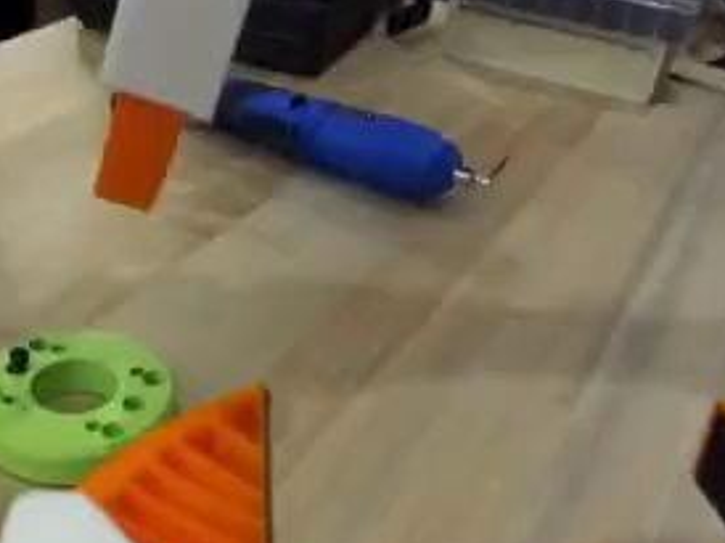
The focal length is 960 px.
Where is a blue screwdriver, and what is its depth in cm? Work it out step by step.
Pixel: (369, 149)
Endpoints: (341, 180), (363, 112)
Apparent size = √((363 − 341)² + (180 − 112)²) = 71 px
Actual size ≈ 4.5 cm
Depth = focal length × actual size / apparent size = 960 × 4.5 / 71 = 60.8 cm
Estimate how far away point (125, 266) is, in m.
0.542
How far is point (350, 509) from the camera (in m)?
0.403
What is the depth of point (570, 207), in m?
0.641
